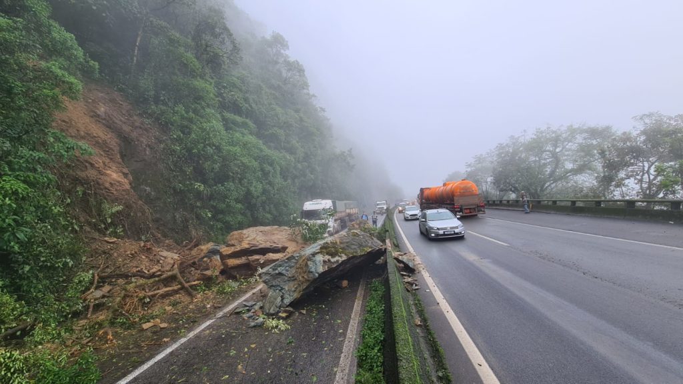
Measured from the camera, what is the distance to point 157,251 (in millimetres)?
8766

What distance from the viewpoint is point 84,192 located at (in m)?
8.44

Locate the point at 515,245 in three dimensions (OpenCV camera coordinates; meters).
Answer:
(6.39, 1.95, 9.72)

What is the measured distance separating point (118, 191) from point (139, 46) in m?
12.5

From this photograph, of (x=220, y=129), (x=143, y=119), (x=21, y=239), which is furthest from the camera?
(x=220, y=129)

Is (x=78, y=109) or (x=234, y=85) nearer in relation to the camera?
(x=78, y=109)

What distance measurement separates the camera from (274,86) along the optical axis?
39094 mm

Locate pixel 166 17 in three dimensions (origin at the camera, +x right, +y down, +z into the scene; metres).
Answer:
(-13.04, -13.04, 19.69)

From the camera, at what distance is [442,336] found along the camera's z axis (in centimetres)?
398

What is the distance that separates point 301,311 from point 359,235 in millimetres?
2563

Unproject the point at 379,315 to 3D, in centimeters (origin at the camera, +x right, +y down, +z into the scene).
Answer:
(70, 225, 484)

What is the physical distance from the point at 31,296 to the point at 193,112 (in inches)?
529

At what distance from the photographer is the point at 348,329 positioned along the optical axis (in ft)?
15.2

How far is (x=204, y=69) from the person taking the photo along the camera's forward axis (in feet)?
63.1

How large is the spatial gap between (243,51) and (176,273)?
38.3m

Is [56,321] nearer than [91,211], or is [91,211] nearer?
[56,321]

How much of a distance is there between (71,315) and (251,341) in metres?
4.34

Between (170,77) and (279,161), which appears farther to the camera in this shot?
(279,161)

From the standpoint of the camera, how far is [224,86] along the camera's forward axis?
22250 millimetres

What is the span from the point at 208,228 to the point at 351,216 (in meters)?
17.8

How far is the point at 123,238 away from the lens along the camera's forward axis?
9.04 m

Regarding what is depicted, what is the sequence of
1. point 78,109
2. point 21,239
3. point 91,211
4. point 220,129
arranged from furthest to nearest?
point 220,129
point 78,109
point 91,211
point 21,239

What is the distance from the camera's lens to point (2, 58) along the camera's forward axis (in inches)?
240
